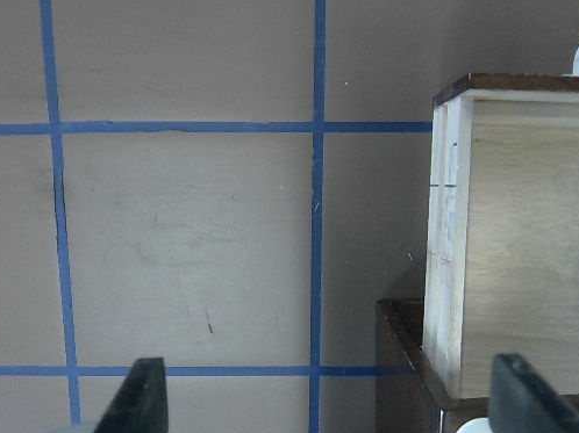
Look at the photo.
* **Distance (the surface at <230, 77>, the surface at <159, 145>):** 8.9 cm
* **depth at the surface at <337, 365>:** 52.8 cm
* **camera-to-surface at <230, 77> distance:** 48.8 cm
